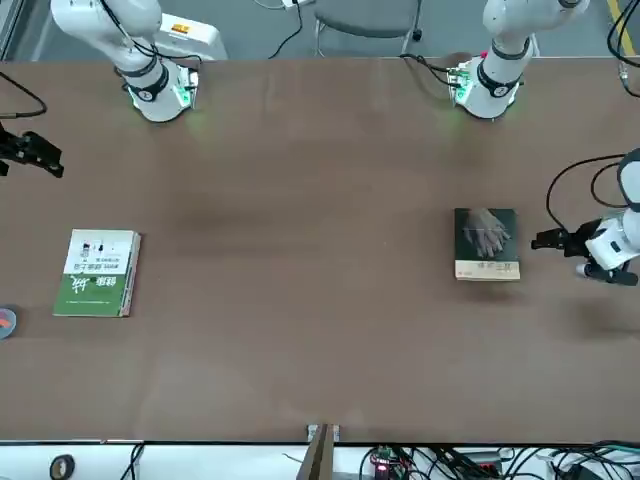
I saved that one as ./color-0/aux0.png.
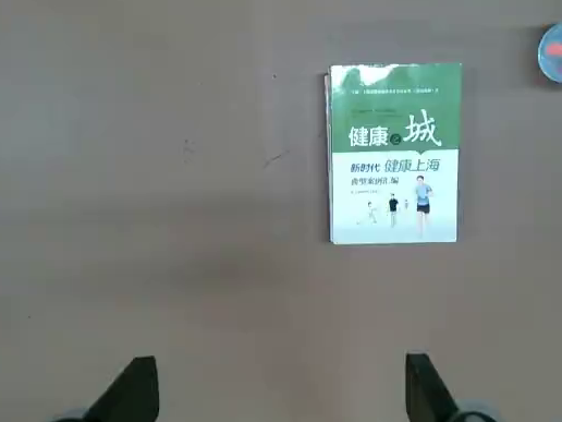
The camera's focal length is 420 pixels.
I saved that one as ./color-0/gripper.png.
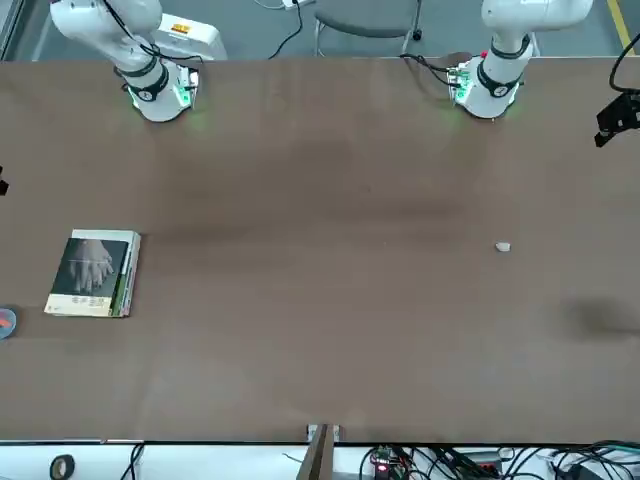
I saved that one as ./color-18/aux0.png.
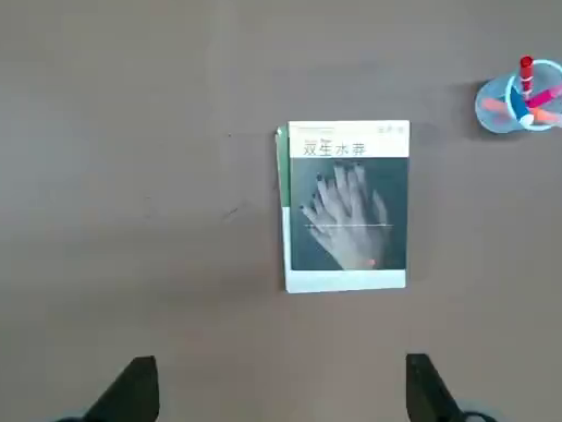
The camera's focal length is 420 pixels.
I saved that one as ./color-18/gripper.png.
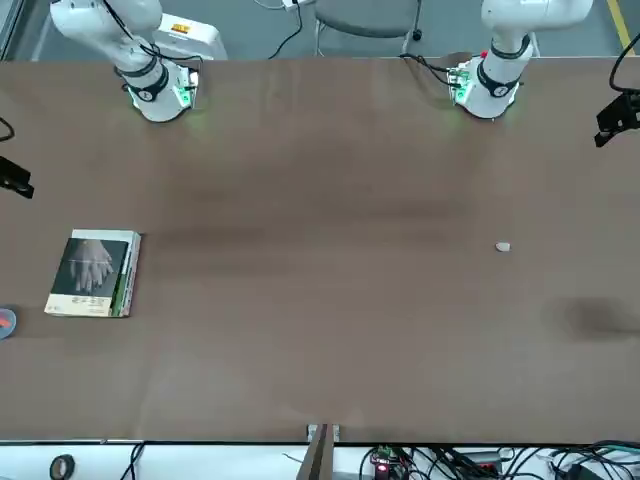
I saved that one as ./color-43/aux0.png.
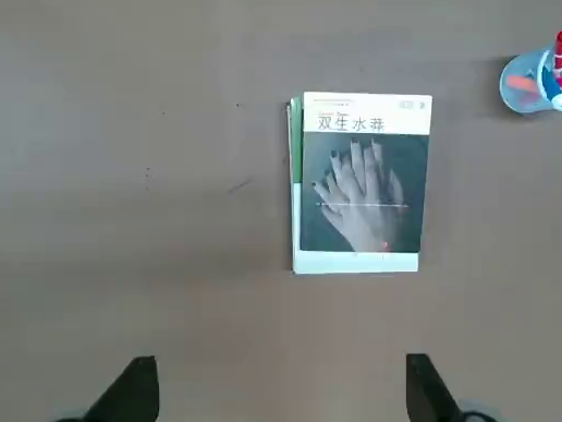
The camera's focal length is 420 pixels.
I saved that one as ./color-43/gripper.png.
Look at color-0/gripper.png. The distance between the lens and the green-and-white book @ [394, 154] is 22.5in.
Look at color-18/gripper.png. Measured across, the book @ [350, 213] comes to 7.0in.
